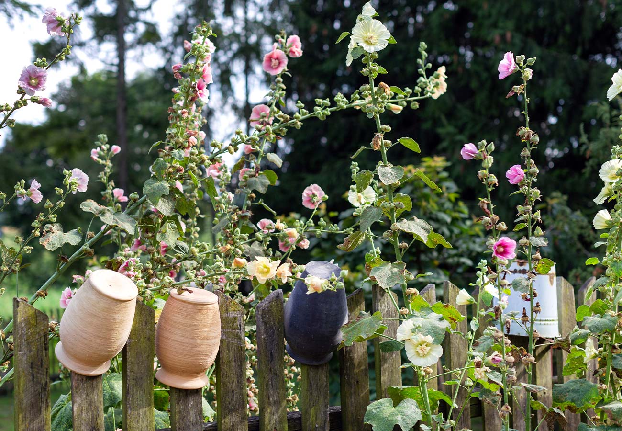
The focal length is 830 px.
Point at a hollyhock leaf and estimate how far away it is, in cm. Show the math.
Position in the image: (58, 236)
Endpoints: (39, 238), (81, 236)
Span in pixels = sqrt((81 - 39)^2 + (238 - 236)^2) = 42 px
True span: about 9.7 cm
Distance from the camera = focal length * true span / span in pixels = 830 * 9.7 / 42 = 191.7 cm
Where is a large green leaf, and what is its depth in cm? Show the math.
Position in the image: (362, 328)
Endpoints: (341, 341), (382, 318)
Span in pixels = sqrt((382 - 341)^2 + (341 - 318)^2) = 47 px
True span: about 10.4 cm
Distance from the camera = focal length * true span / span in pixels = 830 * 10.4 / 47 = 183.7 cm
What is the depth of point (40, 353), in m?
1.714
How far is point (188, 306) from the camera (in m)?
1.821
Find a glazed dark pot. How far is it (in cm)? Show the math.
Position in the image: (315, 317)
Endpoints: (307, 364), (323, 260)
Span in pixels = sqrt((323 - 307)^2 + (364 - 260)^2) = 105 px
True span: about 24.5 cm
Distance from the camera = focal length * true span / span in pixels = 830 * 24.5 / 105 = 193.7 cm
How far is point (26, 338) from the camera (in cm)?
170.2
